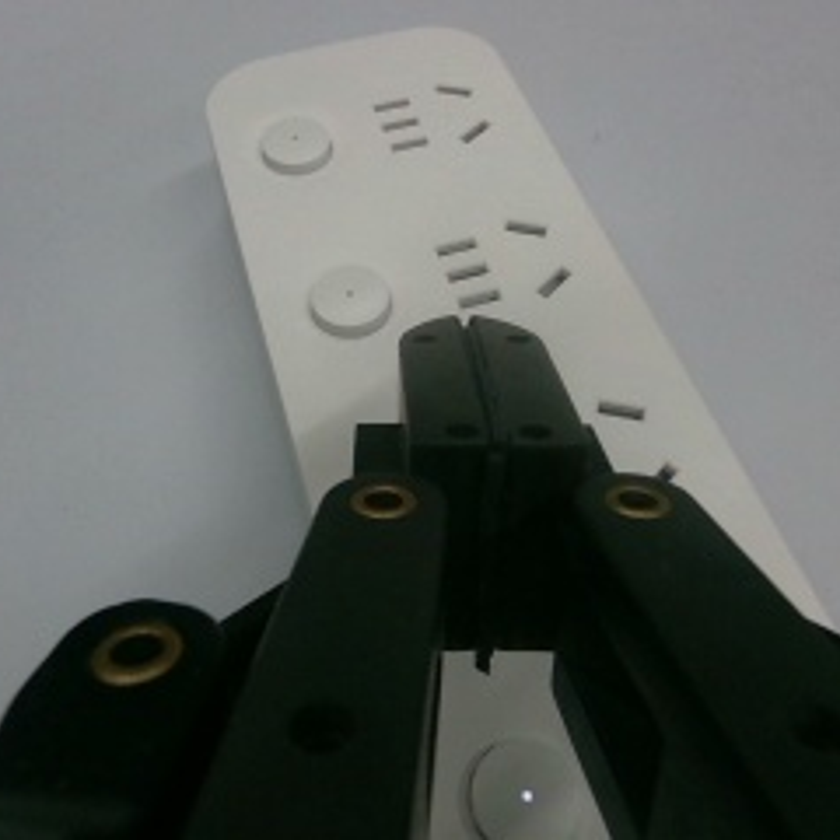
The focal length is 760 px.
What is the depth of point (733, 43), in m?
0.224
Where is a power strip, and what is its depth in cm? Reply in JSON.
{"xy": [407, 201], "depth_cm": 15.1}
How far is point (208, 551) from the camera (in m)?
0.146
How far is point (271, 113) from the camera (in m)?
0.164
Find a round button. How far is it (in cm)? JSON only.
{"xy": [351, 292], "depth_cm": 13.9}
